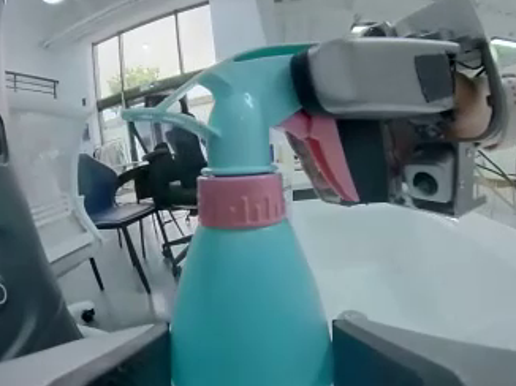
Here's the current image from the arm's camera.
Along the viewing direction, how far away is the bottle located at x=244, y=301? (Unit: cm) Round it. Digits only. 9
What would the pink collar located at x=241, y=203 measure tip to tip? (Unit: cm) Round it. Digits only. 3
